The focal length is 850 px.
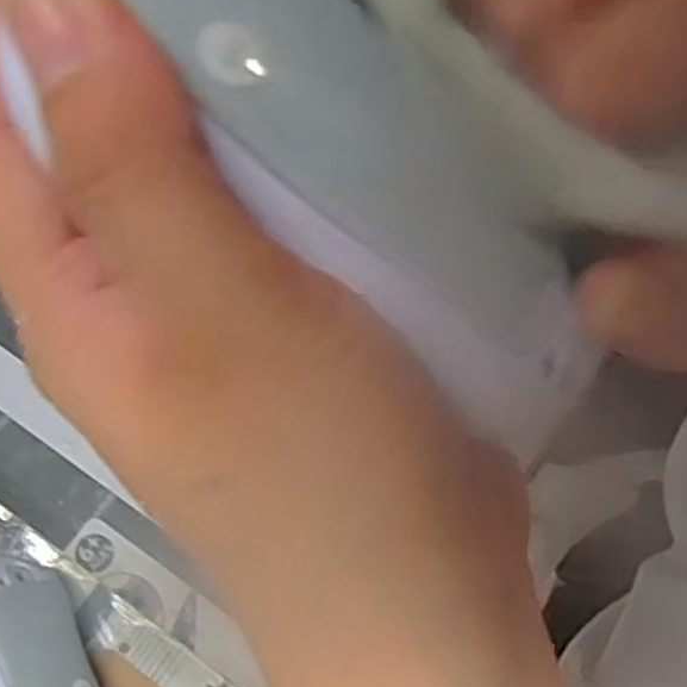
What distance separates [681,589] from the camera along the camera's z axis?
18.8cm

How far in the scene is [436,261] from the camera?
120mm

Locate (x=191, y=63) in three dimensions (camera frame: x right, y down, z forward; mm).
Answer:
(-20, -35, 111)

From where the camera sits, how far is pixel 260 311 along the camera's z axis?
104 millimetres

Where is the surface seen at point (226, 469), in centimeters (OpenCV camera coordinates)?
(-1.5, 1.6, 10.8)

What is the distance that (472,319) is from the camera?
12.3cm

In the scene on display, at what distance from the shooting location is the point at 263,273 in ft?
0.346

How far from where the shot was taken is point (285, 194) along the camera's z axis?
0.116 metres

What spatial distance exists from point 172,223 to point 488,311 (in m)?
0.047

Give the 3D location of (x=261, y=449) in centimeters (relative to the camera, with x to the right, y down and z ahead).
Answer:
(-1.1, 1.3, 10.6)

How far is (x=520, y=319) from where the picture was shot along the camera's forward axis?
125mm

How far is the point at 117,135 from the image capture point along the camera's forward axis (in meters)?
0.100

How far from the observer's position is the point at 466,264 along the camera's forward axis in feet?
0.398
